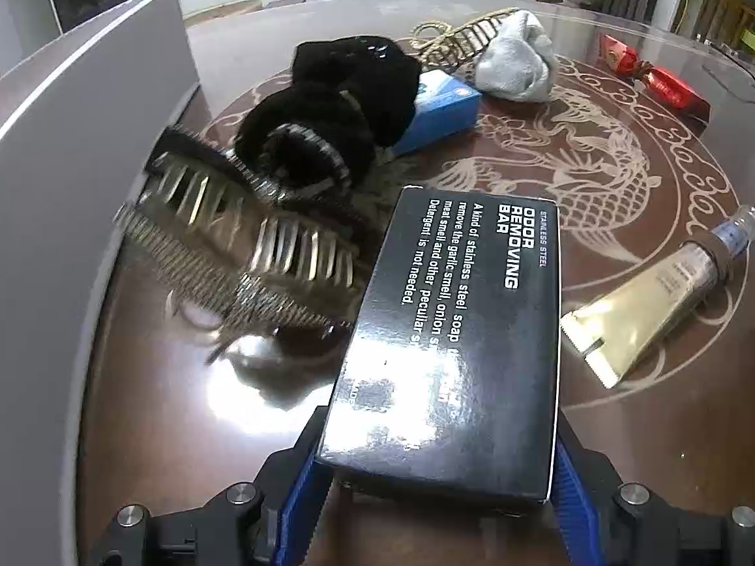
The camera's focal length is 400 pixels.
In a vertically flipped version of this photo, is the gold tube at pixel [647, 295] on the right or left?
right
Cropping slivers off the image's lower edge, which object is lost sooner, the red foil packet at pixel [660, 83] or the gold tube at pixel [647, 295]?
the gold tube
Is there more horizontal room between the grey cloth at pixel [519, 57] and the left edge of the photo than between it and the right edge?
yes
